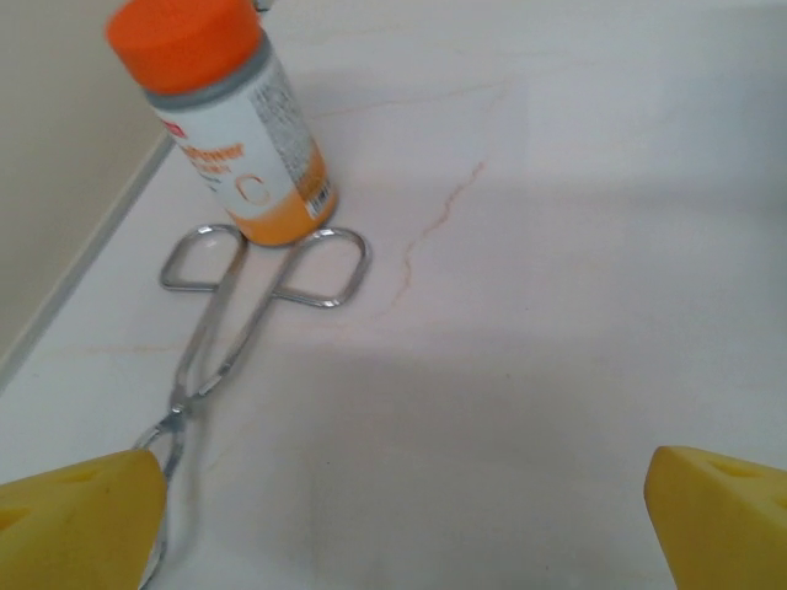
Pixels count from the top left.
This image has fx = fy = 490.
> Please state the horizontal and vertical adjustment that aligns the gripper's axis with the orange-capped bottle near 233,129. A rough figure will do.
Left: 7 cm; up: 5 cm
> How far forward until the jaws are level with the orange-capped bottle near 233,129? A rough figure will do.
Roughly 13 cm
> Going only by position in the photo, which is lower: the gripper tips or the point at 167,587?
The point at 167,587
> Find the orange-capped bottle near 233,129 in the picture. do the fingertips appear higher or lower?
Lower
